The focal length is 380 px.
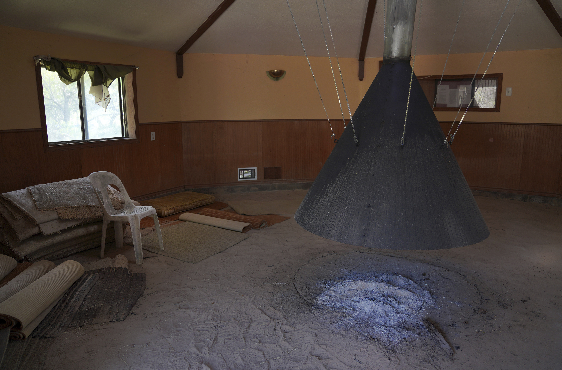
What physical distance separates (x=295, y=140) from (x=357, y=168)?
4277mm

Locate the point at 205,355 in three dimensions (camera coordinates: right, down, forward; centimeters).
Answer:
(-45, 101, 226)

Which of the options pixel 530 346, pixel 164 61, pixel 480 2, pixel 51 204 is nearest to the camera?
pixel 530 346

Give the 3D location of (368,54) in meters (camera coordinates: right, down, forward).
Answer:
(1.45, -2.16, 6.27)

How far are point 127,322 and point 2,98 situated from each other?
289 cm

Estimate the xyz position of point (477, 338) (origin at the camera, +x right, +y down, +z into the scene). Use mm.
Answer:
(1240, 964, 2387)

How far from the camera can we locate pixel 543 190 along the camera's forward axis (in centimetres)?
559

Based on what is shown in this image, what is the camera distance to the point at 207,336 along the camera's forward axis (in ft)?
8.02

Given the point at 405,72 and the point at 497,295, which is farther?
the point at 497,295

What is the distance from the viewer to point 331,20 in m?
5.35

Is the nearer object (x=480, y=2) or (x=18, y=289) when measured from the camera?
(x=18, y=289)

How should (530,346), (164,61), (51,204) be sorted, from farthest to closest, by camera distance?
1. (164,61)
2. (51,204)
3. (530,346)

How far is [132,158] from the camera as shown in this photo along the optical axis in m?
5.40

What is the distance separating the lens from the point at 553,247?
3953mm

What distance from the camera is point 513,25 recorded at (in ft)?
16.3

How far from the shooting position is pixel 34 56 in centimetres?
411

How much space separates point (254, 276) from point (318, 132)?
3772 mm

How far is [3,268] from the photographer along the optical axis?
2.89m

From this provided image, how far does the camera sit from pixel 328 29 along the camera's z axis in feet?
18.4

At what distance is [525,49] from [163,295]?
18.9 feet

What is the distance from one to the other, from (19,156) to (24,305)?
2285 mm

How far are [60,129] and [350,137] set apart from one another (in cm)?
374
